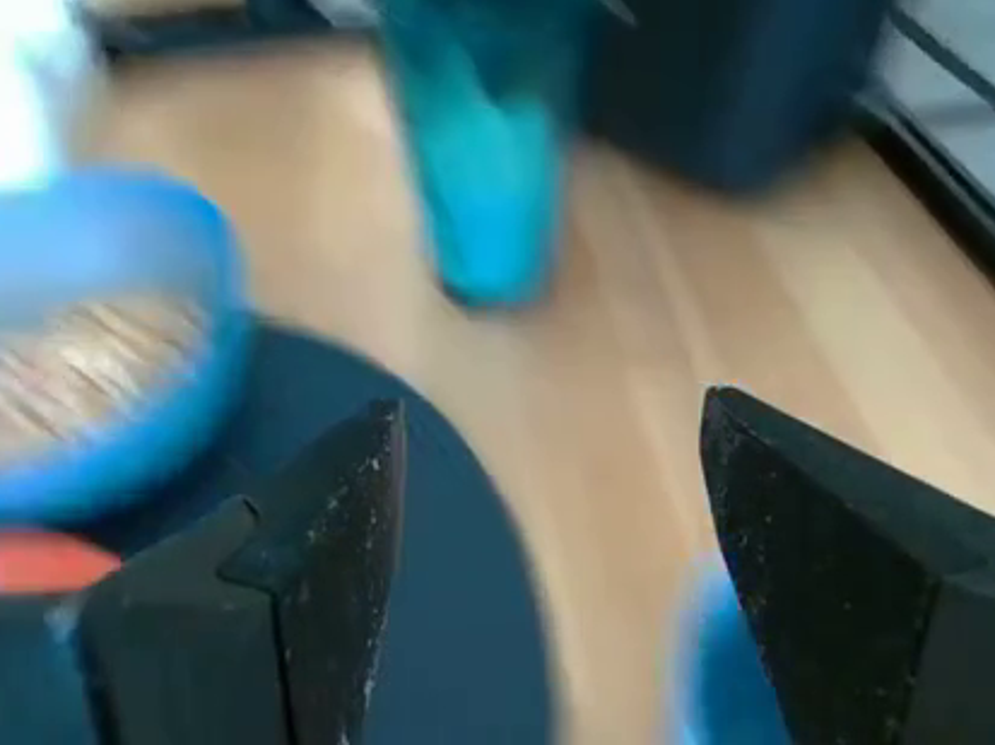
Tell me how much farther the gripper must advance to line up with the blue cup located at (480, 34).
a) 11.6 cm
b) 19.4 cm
b
